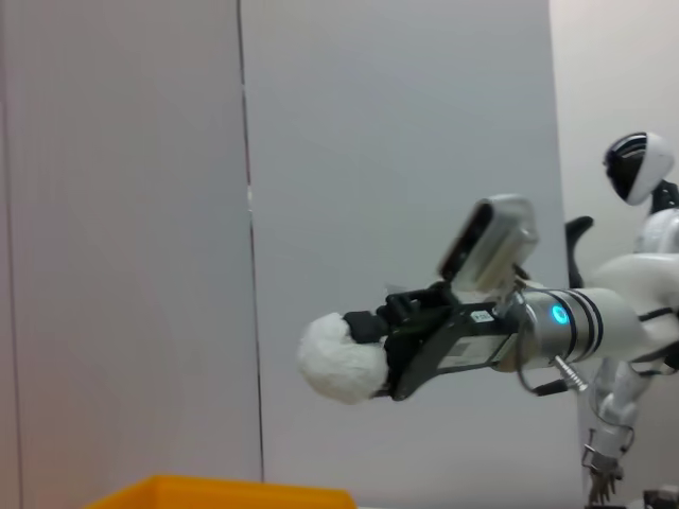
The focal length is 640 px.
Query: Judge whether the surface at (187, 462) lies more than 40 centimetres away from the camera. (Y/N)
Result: Y
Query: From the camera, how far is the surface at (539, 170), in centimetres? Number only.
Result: 76.7
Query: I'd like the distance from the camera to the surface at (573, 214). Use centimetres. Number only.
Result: 234.6
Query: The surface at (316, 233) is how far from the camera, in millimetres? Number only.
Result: 838
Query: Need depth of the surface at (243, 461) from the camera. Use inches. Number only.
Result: 31.9
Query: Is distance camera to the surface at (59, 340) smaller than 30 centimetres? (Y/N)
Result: N
